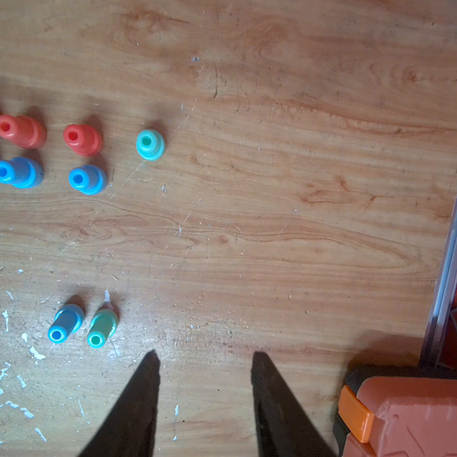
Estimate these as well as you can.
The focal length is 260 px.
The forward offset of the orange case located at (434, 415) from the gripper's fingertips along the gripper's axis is 4 in.
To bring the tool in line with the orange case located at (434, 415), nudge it right.
